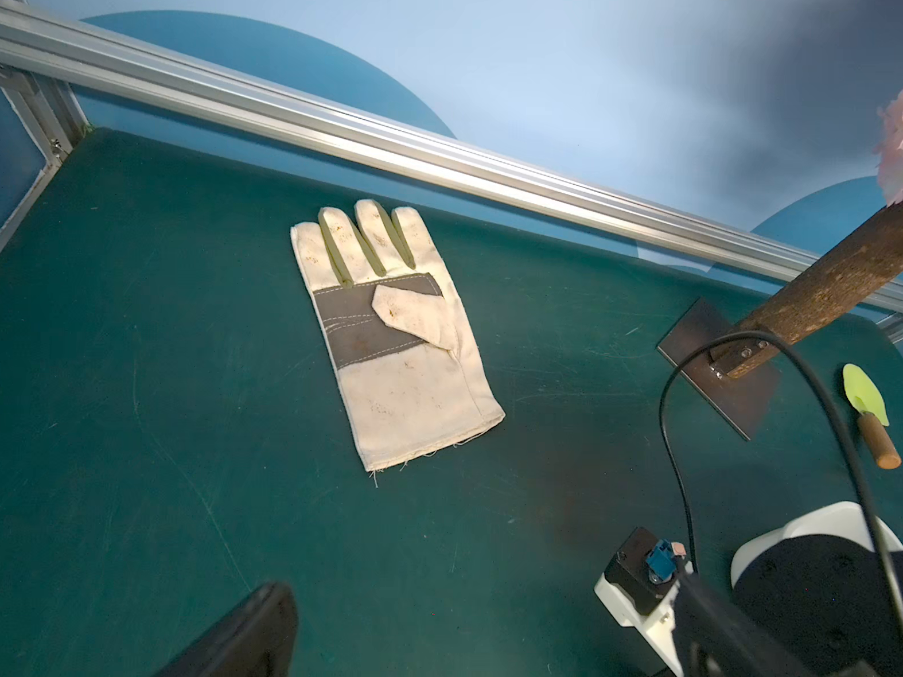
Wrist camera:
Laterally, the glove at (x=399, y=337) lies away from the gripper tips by 0.075 metres to the left.
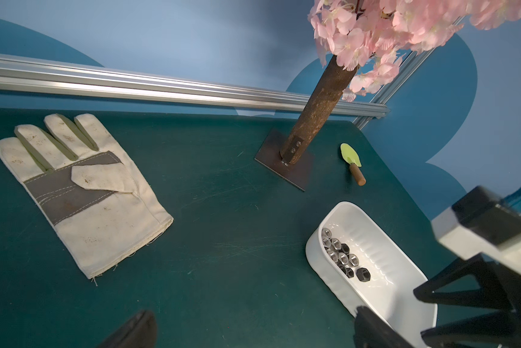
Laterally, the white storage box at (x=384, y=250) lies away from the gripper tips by 0.273 metres to the right.
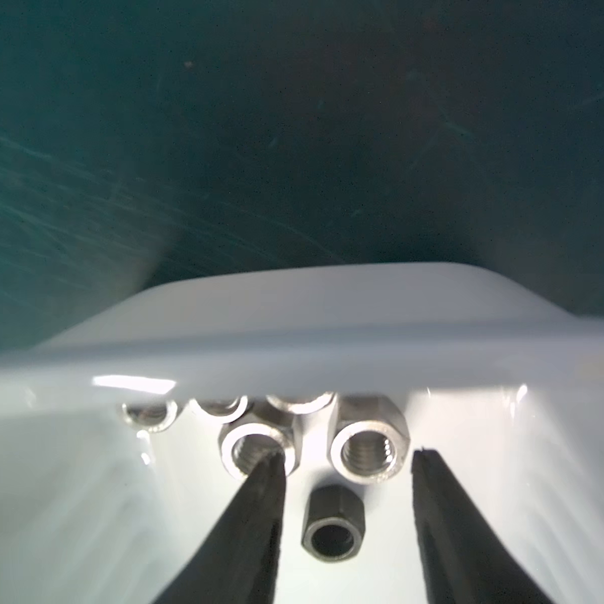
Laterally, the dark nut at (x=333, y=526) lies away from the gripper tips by 0.002 metres to the left.
